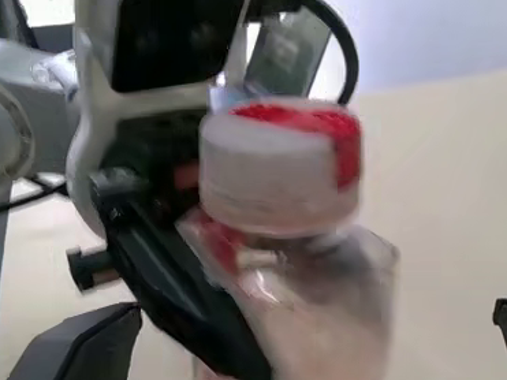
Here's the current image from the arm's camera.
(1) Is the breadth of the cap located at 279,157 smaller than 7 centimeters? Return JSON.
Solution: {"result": true}
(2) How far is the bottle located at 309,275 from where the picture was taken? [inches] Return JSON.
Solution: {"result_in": 5.3}
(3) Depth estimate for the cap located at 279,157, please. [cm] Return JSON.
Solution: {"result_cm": 12.0}
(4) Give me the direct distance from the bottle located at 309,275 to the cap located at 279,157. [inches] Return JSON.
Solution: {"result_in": 1.2}
